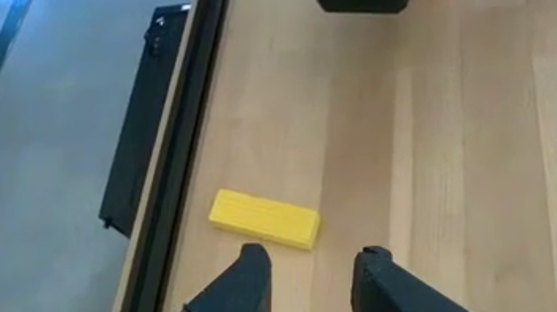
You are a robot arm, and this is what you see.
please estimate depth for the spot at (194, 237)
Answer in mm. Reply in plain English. In camera coordinates, the spot at (194, 237) has a depth of 359 millimeters.
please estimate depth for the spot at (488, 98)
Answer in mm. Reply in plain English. In camera coordinates, the spot at (488, 98) has a depth of 361 millimeters.
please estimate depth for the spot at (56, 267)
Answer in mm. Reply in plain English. In camera coordinates, the spot at (56, 267) has a depth of 1318 millimeters.
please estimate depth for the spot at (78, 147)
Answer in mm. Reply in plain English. In camera coordinates, the spot at (78, 147) has a depth of 1517 millimeters.
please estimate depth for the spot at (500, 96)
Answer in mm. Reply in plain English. In camera coordinates, the spot at (500, 96) has a depth of 359 millimeters.
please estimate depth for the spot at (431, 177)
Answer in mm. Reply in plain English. In camera coordinates, the spot at (431, 177) has a depth of 341 millimeters.
